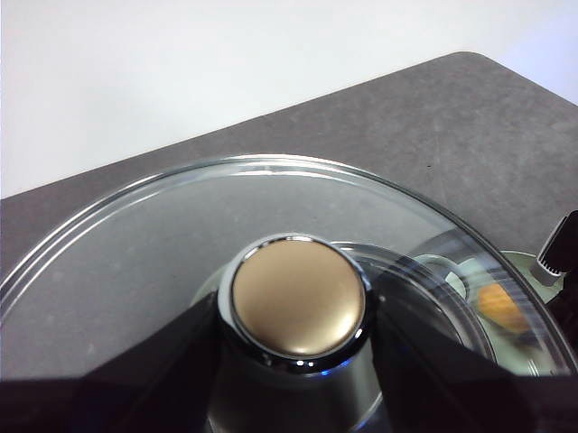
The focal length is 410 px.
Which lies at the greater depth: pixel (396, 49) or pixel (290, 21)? pixel (396, 49)
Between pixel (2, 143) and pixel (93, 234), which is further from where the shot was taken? pixel (2, 143)
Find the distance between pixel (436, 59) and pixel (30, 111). 34.5 inches
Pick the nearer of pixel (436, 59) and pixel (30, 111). pixel (30, 111)
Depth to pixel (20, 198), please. 27.3 inches
